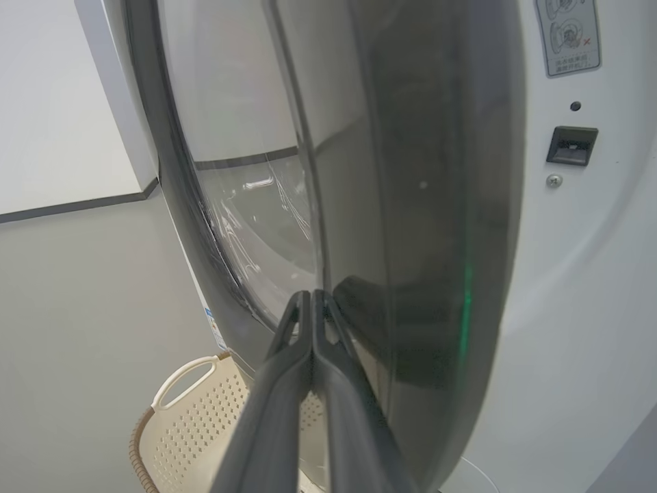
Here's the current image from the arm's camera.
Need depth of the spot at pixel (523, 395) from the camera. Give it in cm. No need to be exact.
26cm

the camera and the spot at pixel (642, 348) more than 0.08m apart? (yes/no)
Yes

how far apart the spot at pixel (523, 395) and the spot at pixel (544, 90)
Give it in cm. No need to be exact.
21cm

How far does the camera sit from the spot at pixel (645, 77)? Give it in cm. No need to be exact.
15cm

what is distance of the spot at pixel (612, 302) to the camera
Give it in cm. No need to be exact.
20cm

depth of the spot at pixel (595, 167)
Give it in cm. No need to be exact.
18cm

